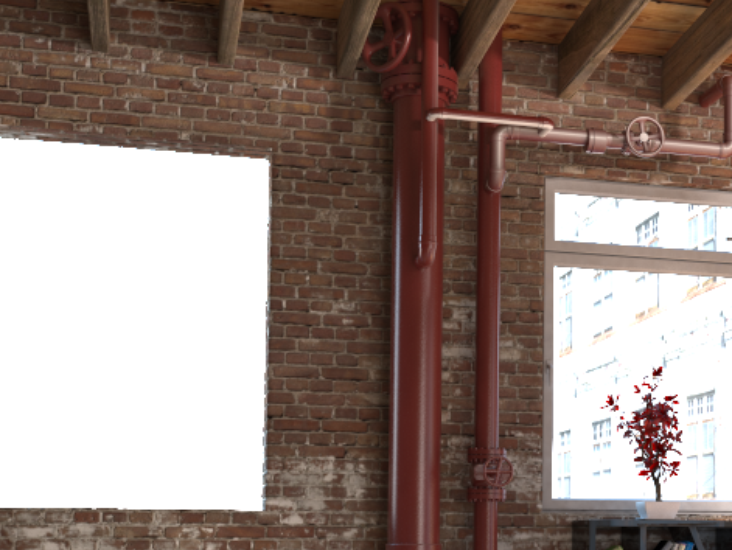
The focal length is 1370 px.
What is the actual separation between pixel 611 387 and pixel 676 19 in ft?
6.31

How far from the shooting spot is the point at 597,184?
24.4ft

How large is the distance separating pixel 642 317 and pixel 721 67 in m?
1.47

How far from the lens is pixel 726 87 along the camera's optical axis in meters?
7.18

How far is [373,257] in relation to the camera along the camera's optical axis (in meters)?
7.11

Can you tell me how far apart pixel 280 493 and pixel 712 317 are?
2.55 meters

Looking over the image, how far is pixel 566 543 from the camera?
22.9 feet

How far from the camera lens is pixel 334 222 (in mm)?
7115

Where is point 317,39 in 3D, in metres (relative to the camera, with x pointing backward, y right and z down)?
(-7.28, -0.23, -1.17)

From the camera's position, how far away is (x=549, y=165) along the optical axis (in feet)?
24.1

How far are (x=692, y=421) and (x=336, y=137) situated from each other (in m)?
2.41

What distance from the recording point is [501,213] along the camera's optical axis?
23.8 ft

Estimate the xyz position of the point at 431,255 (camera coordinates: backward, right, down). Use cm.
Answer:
(-668, 31, -9)

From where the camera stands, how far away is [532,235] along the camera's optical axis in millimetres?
7265

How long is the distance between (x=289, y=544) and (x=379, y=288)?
137cm

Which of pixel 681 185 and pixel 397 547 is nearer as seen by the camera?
pixel 397 547

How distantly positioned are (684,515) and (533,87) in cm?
241

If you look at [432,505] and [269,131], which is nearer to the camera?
[432,505]

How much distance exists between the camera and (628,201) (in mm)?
7480

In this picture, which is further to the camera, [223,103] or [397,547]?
[223,103]

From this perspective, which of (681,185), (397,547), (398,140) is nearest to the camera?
(397,547)

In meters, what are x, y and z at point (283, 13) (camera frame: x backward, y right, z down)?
(-7.25, -0.40, -1.29)

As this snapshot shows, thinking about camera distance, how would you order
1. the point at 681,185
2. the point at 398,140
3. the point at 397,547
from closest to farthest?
the point at 397,547, the point at 398,140, the point at 681,185
